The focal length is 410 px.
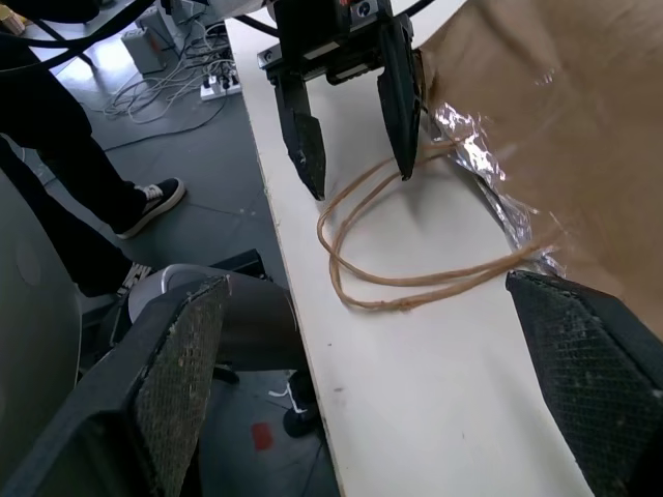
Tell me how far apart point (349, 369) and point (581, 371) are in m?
0.14

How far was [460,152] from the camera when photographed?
9.62 inches

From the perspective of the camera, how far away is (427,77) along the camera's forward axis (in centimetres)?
26.8

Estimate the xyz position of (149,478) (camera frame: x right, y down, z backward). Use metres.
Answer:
(-0.027, 0.035, -0.061)

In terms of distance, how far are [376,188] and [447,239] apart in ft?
0.18

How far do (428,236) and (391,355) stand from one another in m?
0.07

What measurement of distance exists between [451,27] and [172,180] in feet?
4.08

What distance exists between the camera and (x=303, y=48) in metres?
0.21

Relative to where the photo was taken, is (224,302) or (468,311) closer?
(224,302)

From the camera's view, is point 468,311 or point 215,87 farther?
point 215,87

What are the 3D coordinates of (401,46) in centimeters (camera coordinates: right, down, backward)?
(3.8, -10.2, -20.4)

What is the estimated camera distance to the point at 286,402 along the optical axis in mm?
914

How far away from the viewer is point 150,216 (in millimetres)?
1303

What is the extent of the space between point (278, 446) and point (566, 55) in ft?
2.89

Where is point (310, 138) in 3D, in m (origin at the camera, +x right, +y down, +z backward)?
(-0.009, -0.063, -0.234)

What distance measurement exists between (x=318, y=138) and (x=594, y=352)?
0.20 m

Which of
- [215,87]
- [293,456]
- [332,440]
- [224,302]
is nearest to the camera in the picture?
[224,302]

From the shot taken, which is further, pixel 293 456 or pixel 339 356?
pixel 293 456

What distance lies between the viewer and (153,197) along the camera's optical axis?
51.23 inches

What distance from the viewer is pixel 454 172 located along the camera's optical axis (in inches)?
9.62

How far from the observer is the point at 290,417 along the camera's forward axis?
876 millimetres

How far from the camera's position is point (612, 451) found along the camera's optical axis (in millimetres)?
64

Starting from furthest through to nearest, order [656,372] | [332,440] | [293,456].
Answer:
[293,456]
[332,440]
[656,372]
